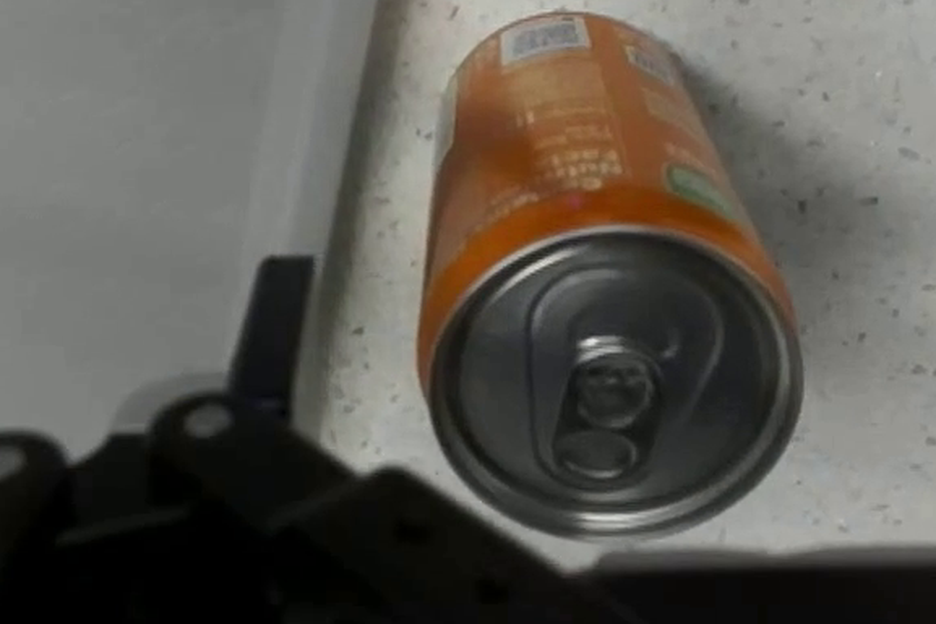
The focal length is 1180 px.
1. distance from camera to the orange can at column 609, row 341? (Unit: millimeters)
170mm.
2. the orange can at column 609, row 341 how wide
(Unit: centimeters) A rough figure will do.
5cm.
